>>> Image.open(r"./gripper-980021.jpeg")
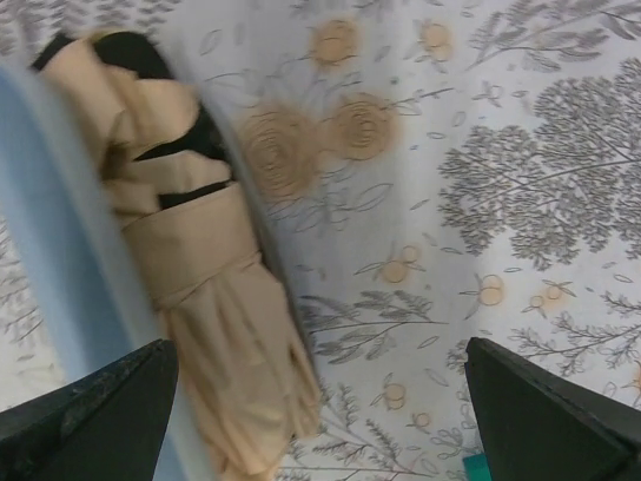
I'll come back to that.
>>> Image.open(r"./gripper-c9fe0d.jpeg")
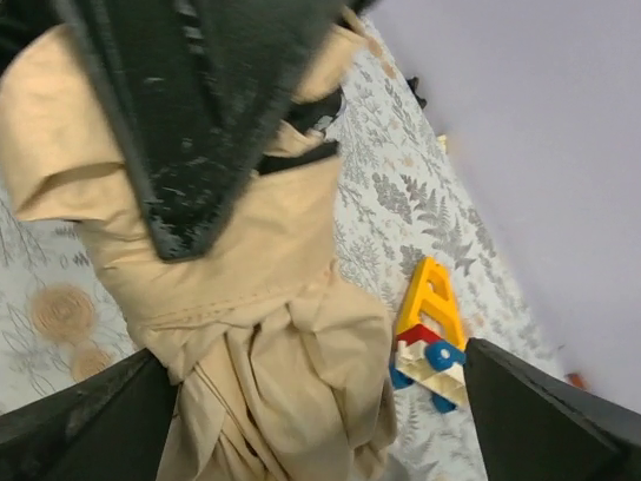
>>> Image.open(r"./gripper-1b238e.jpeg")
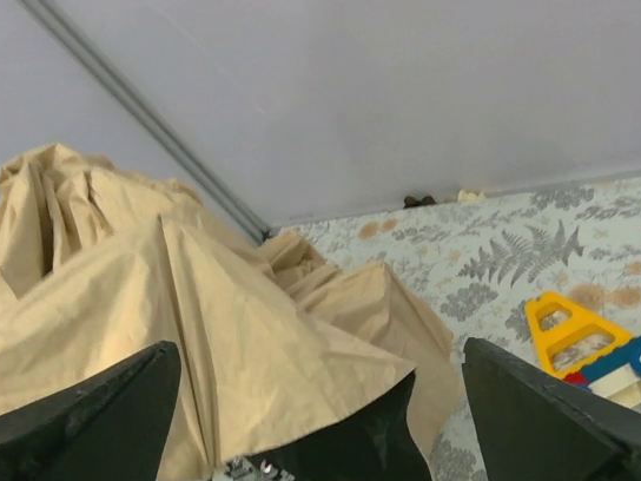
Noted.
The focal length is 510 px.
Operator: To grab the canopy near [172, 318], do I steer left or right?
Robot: Left, that's it.
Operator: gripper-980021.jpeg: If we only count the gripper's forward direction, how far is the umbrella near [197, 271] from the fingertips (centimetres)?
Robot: 4.7 cm along the approach axis.
